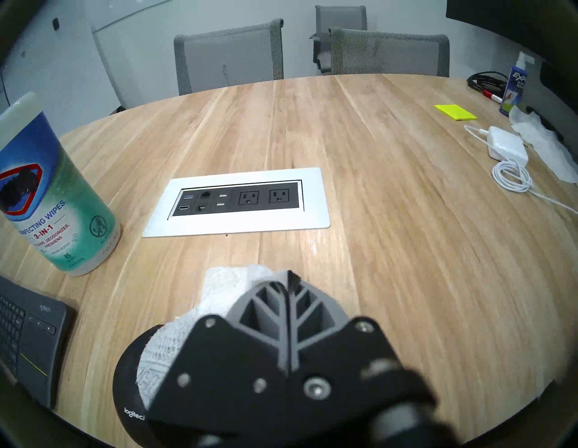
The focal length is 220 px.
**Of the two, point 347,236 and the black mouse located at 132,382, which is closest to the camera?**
black mouse located at 132,382

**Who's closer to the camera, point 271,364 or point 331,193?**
point 271,364

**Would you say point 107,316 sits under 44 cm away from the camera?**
yes

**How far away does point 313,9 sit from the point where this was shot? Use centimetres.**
169.8

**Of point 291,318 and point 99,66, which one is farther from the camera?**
point 99,66

